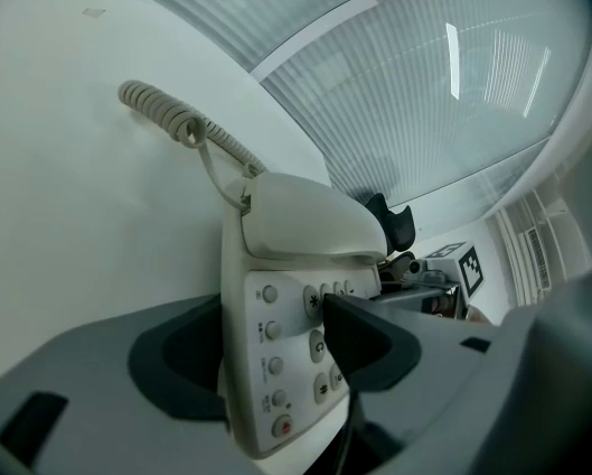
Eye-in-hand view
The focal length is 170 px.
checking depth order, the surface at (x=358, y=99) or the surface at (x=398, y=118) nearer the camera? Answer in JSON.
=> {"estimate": "surface at (x=358, y=99)"}
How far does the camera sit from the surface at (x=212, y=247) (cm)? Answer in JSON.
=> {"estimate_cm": 12.2}
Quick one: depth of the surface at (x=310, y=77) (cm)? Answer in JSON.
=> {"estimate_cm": 28.5}
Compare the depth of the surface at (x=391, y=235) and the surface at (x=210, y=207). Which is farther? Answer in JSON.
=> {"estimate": "surface at (x=391, y=235)"}
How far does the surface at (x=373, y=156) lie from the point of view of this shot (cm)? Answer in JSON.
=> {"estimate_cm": 58.8}
